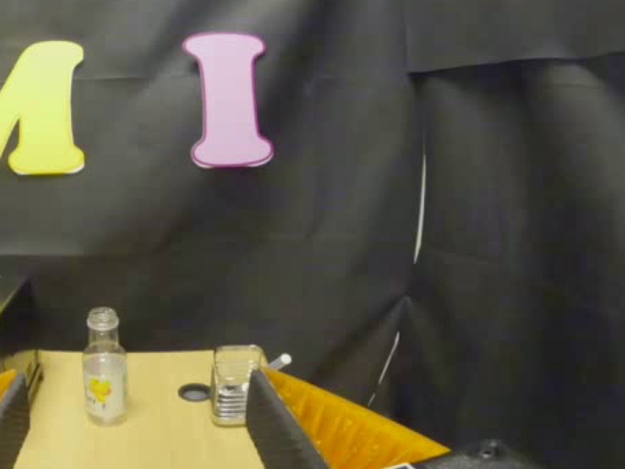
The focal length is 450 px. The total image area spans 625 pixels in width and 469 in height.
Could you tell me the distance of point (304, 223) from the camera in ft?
2.95

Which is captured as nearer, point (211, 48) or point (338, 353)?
point (211, 48)

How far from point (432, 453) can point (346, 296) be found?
86.9 cm

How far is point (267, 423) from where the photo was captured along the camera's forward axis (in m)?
0.13

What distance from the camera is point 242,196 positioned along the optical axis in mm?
843

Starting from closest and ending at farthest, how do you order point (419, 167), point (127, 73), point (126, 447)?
1. point (126, 447)
2. point (127, 73)
3. point (419, 167)

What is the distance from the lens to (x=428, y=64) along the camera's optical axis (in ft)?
2.85

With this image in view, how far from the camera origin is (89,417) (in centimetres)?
50.9

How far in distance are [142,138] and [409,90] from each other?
0.59 m

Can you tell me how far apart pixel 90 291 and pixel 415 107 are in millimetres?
811

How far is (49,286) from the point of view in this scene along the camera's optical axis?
0.73 metres

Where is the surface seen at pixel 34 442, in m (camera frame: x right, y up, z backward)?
(-0.324, -0.324, -0.435)

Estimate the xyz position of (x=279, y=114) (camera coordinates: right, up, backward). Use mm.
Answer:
(-55, 265, -844)

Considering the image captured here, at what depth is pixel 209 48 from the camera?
2.529ft

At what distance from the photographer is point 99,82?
0.70 meters

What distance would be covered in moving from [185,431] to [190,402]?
7.8 cm

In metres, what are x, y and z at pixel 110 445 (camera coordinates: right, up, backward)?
(-0.231, -0.321, -0.475)

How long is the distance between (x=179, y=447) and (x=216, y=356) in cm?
16.2

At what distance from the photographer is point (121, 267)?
776 mm

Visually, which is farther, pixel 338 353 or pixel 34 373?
pixel 338 353

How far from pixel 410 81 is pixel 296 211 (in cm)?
42.5

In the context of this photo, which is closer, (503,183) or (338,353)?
(503,183)

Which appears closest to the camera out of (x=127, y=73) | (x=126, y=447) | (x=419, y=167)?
(x=126, y=447)
